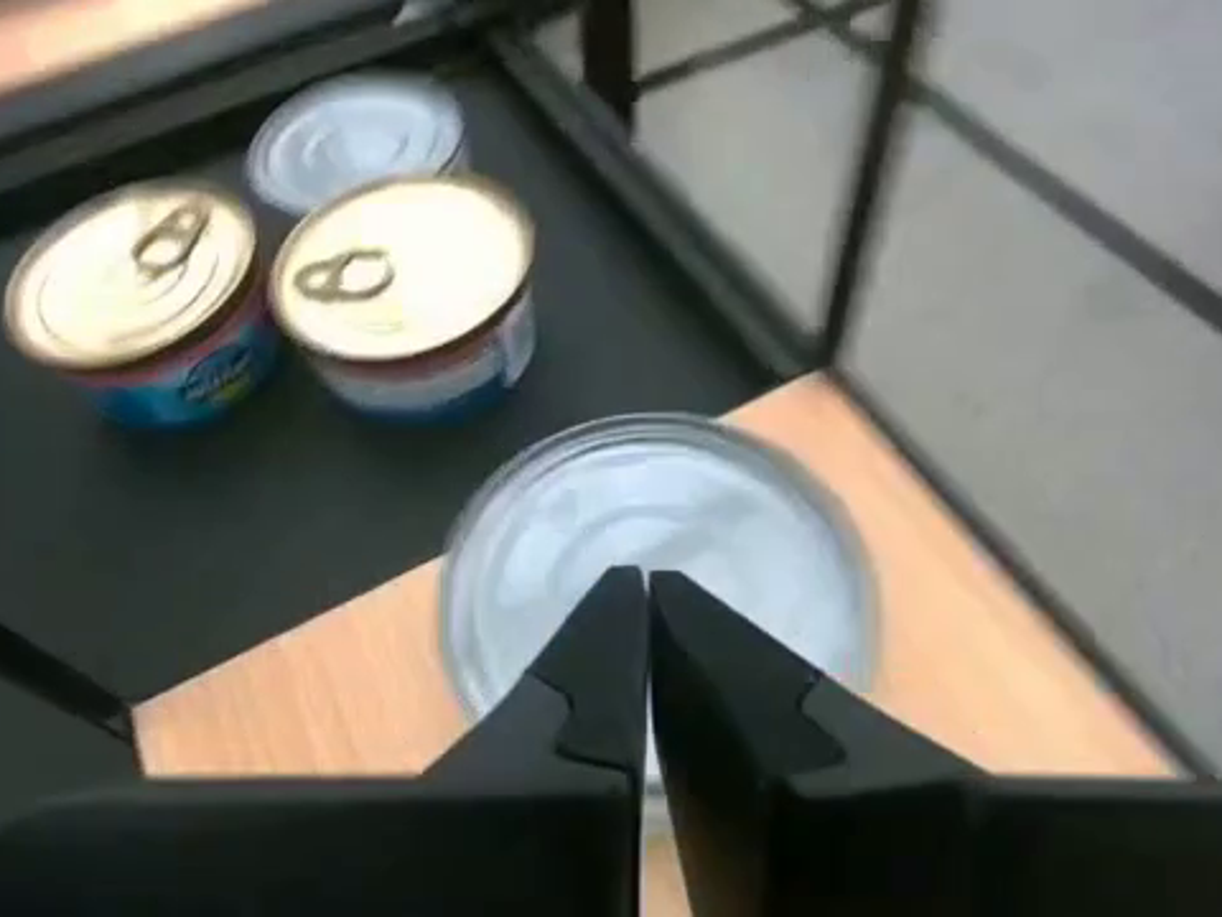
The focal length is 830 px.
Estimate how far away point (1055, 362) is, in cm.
129.5
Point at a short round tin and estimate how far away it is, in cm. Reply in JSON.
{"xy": [653, 492], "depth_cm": 17.8}
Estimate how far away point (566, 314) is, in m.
0.310
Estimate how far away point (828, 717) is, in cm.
6.9
